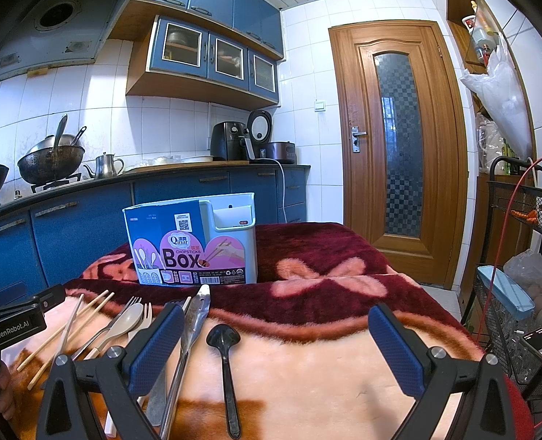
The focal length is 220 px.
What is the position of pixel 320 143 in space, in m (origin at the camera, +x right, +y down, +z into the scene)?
(0.352, -0.563, 1.527)

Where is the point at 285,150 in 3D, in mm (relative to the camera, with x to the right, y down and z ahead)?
(99, -482, 1479)

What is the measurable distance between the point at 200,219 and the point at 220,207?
0.226 feet

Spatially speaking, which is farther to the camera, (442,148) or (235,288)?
(442,148)

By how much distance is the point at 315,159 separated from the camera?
157.6 centimetres

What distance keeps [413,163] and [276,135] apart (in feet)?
3.455

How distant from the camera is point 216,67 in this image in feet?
3.549

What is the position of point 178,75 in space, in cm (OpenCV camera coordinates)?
(-47.9, -76.4, 91.4)

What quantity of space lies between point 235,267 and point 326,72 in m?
1.656

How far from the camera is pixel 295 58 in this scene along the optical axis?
1.459m

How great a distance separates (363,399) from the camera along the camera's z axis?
98 millimetres

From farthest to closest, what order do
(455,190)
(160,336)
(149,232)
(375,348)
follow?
(455,190), (149,232), (375,348), (160,336)

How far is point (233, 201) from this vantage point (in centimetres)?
32.2

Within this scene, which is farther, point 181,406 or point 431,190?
point 431,190

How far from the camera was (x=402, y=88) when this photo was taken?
1.087 metres

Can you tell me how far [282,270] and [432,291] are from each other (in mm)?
1395

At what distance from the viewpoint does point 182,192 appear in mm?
819

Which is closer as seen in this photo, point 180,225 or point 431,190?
point 180,225

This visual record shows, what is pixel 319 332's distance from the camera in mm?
175

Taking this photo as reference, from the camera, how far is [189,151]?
137.0cm

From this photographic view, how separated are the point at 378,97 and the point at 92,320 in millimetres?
1654

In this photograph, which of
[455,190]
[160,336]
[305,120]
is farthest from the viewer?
[305,120]

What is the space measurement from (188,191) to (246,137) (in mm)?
616
